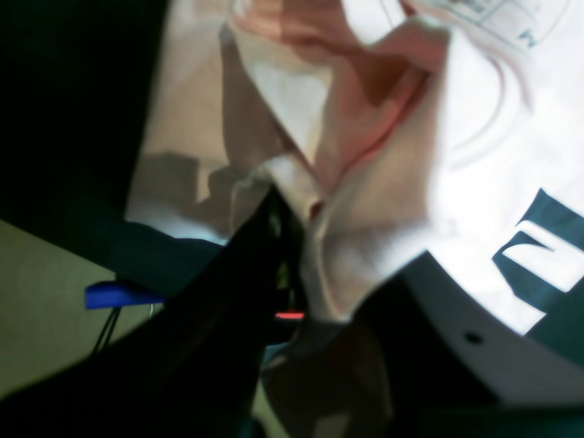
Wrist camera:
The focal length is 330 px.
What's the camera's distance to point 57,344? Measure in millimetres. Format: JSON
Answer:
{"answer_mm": 1020}
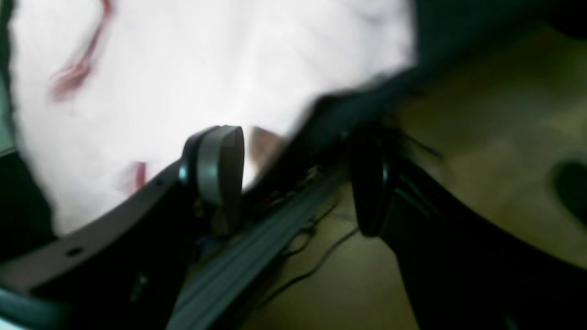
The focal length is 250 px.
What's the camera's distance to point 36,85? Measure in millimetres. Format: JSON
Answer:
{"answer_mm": 341}
